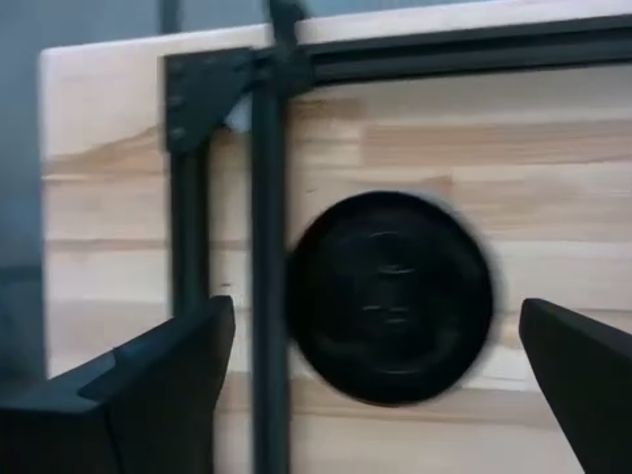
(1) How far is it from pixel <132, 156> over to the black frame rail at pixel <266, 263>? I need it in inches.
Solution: 4.9
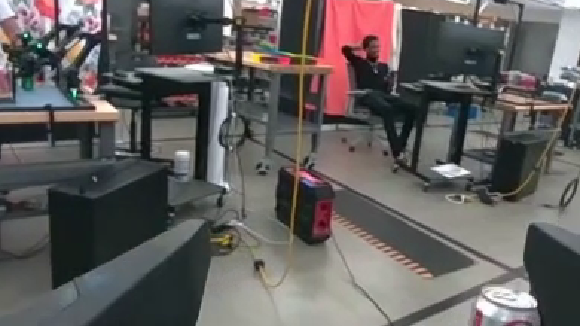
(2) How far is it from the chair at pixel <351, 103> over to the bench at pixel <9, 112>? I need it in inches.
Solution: 155.3
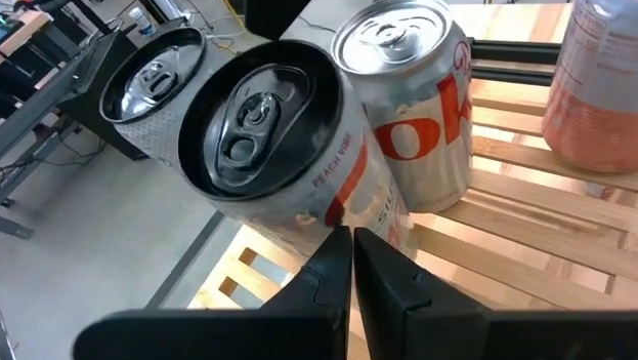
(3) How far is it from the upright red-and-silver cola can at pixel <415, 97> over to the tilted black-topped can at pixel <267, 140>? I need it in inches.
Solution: 2.7
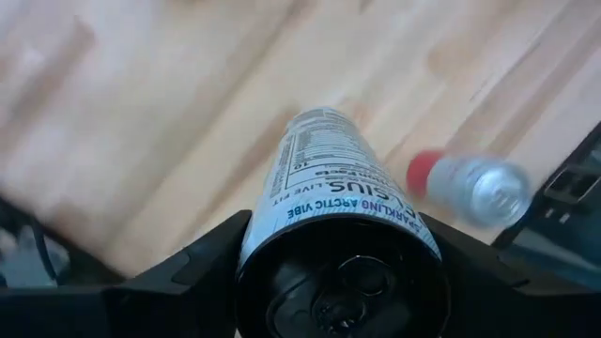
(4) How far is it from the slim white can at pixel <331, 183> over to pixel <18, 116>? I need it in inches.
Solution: 15.5
